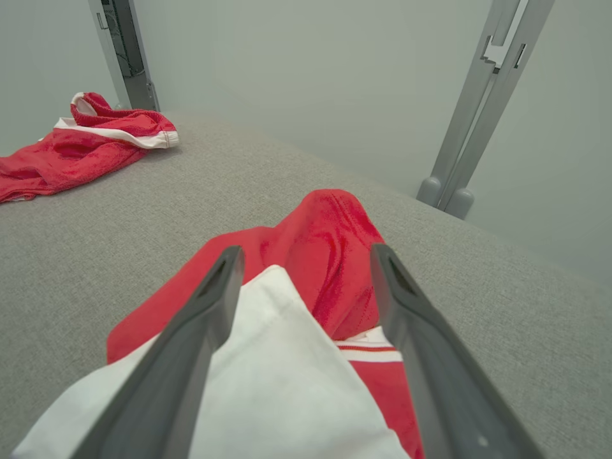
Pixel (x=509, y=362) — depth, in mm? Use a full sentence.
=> The camera sees pixel (x=509, y=362) at a depth of 221 mm.
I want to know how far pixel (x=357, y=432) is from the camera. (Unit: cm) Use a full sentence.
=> The depth of pixel (x=357, y=432) is 12.4 cm.
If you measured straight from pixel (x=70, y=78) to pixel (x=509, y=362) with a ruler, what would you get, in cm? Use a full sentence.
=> Measured point to point, pixel (x=70, y=78) and pixel (x=509, y=362) are 95.8 cm apart.
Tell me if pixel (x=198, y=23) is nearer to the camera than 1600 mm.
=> yes
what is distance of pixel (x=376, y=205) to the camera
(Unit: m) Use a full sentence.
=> Pixel (x=376, y=205) is at a depth of 0.354 m.
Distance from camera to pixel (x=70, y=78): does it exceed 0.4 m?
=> yes
